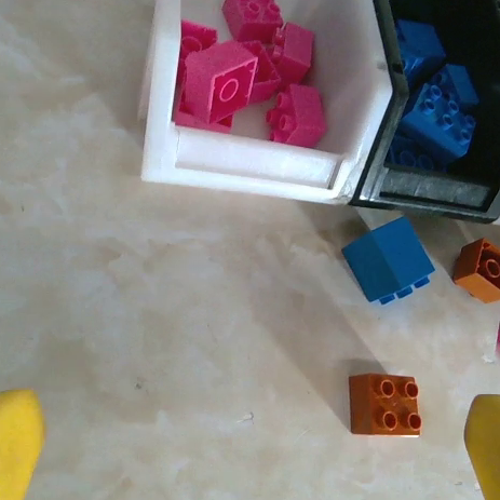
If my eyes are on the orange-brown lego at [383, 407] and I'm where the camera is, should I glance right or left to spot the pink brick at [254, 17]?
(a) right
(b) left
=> b
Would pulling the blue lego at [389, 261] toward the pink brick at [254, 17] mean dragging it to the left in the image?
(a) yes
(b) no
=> a
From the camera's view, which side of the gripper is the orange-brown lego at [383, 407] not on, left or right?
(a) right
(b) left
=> b
